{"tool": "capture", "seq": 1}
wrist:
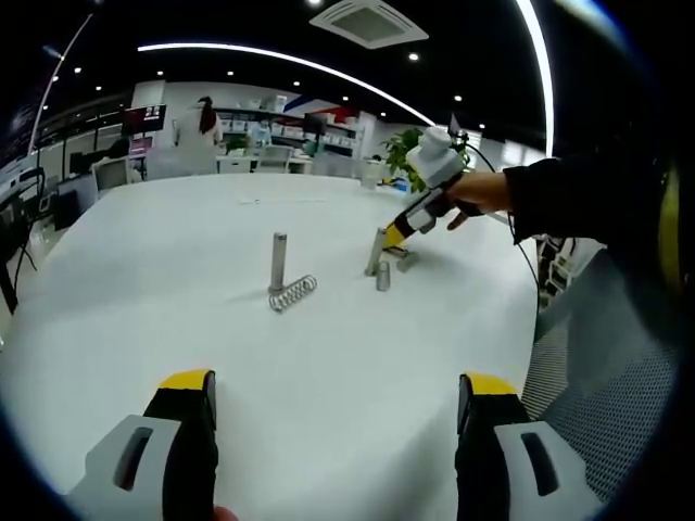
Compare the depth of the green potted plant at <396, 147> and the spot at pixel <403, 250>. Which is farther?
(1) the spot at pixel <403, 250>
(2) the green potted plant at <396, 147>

2

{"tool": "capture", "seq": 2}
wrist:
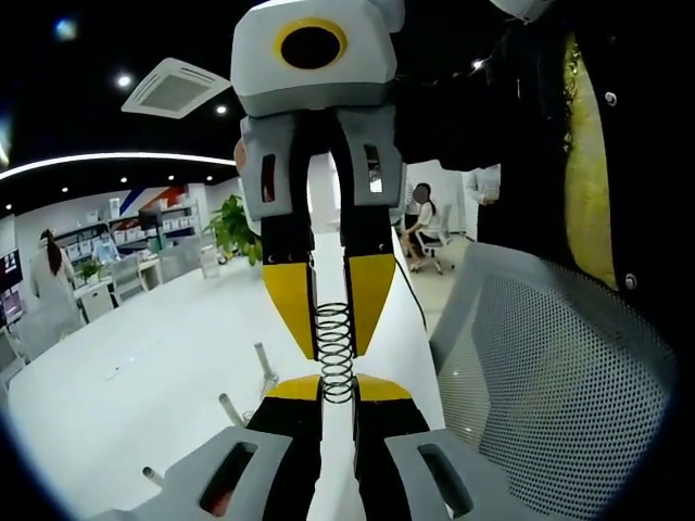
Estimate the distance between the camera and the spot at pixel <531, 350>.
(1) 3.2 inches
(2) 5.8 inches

2

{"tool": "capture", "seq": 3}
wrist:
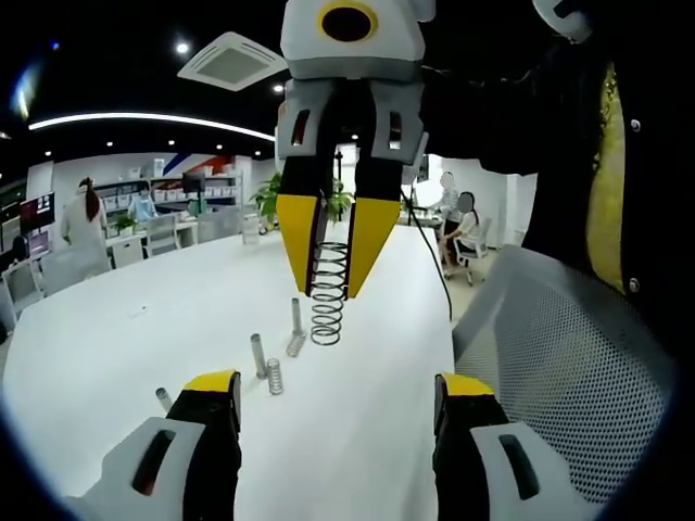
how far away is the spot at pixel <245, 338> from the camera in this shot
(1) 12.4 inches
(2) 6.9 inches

1

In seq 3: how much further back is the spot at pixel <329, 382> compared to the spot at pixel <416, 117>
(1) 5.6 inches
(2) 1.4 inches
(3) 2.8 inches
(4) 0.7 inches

1

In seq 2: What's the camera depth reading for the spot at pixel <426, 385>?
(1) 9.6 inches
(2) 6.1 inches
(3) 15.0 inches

1

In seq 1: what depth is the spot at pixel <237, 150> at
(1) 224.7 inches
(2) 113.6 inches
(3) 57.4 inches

2

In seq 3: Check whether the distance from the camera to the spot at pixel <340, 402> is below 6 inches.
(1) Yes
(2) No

2

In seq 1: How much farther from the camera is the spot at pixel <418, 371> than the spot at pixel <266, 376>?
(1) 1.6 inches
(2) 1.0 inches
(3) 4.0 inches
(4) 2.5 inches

2

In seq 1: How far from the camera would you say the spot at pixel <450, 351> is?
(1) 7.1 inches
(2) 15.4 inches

1

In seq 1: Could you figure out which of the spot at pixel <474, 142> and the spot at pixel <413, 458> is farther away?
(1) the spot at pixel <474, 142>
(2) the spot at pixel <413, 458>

1

